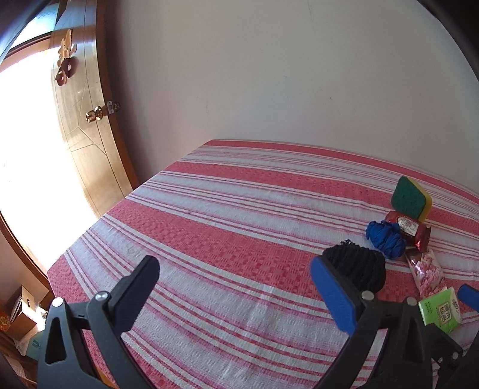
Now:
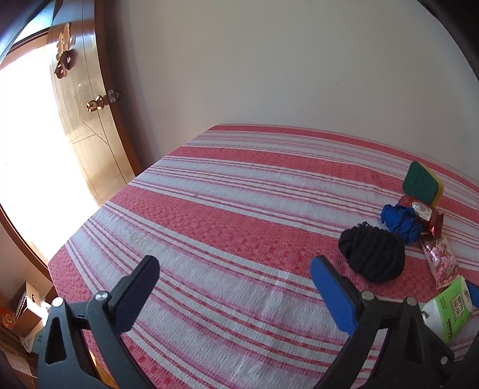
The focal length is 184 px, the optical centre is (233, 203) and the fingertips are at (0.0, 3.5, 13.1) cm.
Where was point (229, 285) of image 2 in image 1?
[218, 297]
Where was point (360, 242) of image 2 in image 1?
[339, 261]
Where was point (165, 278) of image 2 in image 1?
[159, 290]
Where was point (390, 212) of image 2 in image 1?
[375, 228]
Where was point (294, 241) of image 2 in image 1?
[280, 257]
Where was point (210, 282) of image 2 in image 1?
[201, 294]
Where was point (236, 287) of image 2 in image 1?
[224, 299]
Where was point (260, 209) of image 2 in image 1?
[248, 227]
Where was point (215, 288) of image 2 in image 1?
[205, 300]
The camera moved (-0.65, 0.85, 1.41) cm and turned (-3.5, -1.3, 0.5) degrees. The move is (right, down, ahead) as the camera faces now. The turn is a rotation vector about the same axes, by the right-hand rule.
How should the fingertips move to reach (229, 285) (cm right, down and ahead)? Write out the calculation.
In image 1: (218, 297)
Lens distortion: small
With the camera's turn undone = (218, 297) rotated by (3.5, 1.3, -0.5) degrees = (223, 283)
Shift in x = 223 - 229 = -6 px, too small to triangulate
Depth by eye: about 14.4 cm
Right of the camera: about -0.4 cm
Down from the camera: about 6.8 cm
From the fingertips = (right, down, depth) - fingertips = (-0.4, 6.8, 14.4) - (0.0, 3.5, 13.1) = (-0.4, 3.3, 1.3) cm
Would closing now pinch that exact spot? no
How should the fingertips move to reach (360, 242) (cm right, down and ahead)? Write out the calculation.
In image 1: (339, 261)
Lens distortion: too large to triangulate
Depth by eye: about 11.9 cm
Right of the camera: about 10.1 cm
Down from the camera: about 3.1 cm
From the fingertips = (right, down, depth) - fingertips = (10.1, 3.1, 11.9) - (0.0, 3.5, 13.1) = (10.1, -0.4, -1.2) cm
Would closing now pinch that exact spot? no
